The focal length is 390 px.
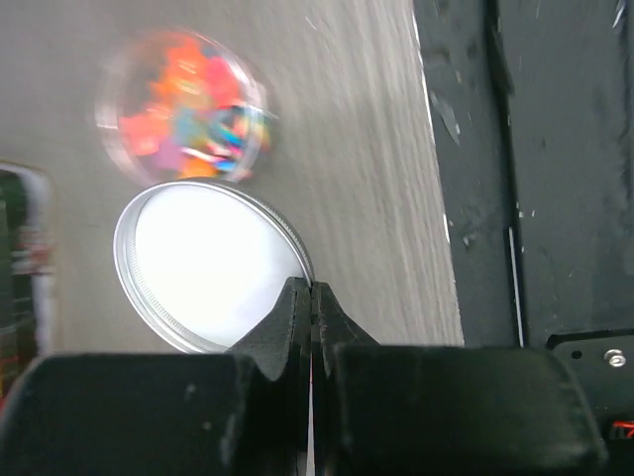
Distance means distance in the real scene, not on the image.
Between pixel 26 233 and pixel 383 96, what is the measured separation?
26.3 cm

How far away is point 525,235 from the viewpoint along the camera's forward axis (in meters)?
0.240

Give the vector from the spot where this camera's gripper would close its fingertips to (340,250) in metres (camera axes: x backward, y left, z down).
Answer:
(-0.111, -0.018, -0.011)

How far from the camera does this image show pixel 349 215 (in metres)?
0.253

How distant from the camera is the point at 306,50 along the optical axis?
0.749 feet

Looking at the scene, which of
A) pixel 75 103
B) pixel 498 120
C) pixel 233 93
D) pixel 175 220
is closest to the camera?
pixel 175 220

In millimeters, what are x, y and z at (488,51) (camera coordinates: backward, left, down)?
(-223, -99, -109)

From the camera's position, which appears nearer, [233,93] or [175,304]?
[175,304]

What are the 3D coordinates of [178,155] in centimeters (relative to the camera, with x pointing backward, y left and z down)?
(-22.2, 8.0, -4.8)

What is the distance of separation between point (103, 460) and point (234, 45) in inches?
9.75

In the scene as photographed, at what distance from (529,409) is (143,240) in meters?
0.159

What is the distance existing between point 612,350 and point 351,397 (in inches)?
11.30

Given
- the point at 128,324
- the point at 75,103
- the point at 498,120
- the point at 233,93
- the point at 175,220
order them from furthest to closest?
the point at 128,324
the point at 75,103
the point at 498,120
the point at 233,93
the point at 175,220

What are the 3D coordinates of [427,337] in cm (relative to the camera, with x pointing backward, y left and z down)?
(-27.0, -7.6, 6.8)

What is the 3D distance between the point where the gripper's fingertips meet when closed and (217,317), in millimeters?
47

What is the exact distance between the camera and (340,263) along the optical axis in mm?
263

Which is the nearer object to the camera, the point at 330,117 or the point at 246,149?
the point at 246,149

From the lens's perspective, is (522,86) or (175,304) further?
(522,86)

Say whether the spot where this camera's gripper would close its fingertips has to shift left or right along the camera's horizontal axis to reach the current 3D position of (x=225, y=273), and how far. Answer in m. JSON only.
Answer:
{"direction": "left", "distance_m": 0.034}

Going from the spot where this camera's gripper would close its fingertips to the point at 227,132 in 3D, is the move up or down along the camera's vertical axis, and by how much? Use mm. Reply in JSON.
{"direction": "up", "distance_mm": 77}

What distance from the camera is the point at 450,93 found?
0.234m

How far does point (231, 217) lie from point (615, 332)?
0.249 m

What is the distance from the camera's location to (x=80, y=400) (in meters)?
0.031

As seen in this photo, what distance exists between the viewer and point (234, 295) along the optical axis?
0.162 m

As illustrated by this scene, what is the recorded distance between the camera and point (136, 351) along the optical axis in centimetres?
31.1

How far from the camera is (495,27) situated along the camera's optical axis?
0.215 meters
